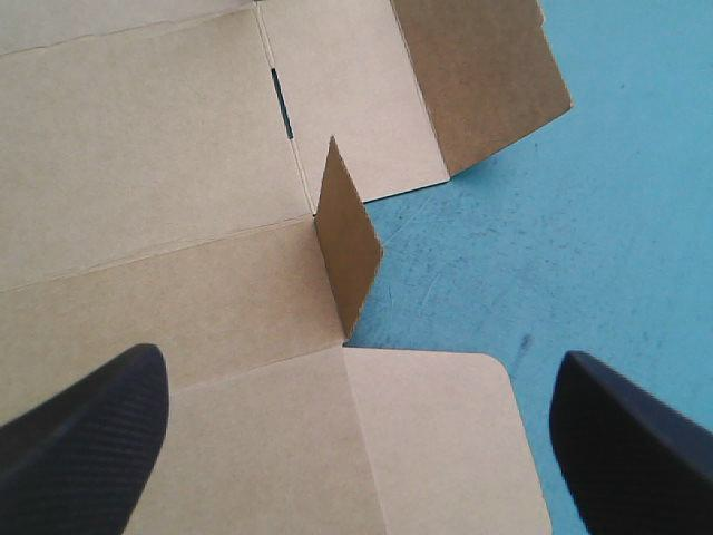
**i need the depth for the box at (146, 167)
Report lengths in m. Number only.**
0.395

**Which is closer to where the photo was taken from, pixel (152, 123) or pixel (338, 245)?**
pixel (338, 245)

**Depth of pixel (525, 190) from the viewer? Report lengths in m. Number only.**
0.403

**Based on this photo, what's the distance between the box at (146, 167) and pixel (525, 190)? Report lengths in m. Number only.**
0.274

**What's the length of the vector from pixel (152, 123) to pixel (631, 292)? Report lengths in m. Number only.**
0.361

